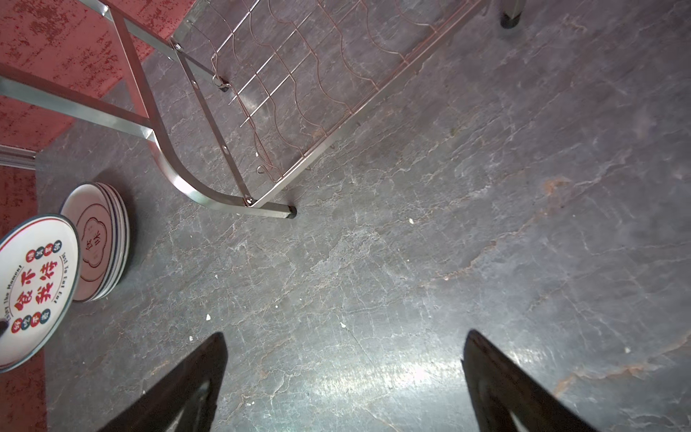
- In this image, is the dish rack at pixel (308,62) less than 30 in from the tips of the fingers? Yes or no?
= yes
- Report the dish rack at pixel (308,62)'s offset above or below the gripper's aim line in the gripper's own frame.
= up 4.4 in
